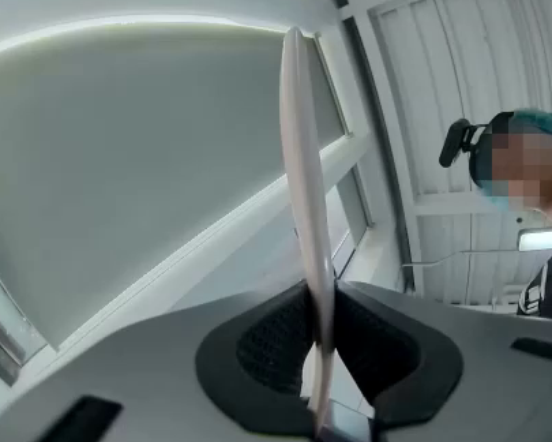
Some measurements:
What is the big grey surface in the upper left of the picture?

It looks like a grey window blind that has been pulled down, with light showing around its edges.

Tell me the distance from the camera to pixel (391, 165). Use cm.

163.9

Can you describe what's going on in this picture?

A gripper with black fingers is seen up close, with a long, thin, pale item standing up between them. Behind it are large windows with grey blinds pulled down and a white ribbed ceiling. A person wearing something dark on their head, with their face blurred out, is partly visible at one side.

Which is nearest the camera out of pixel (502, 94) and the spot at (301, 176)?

spot at (301, 176)

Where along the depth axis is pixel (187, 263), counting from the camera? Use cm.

69.1

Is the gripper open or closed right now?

Closed around an object.

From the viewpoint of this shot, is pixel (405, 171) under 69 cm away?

No.

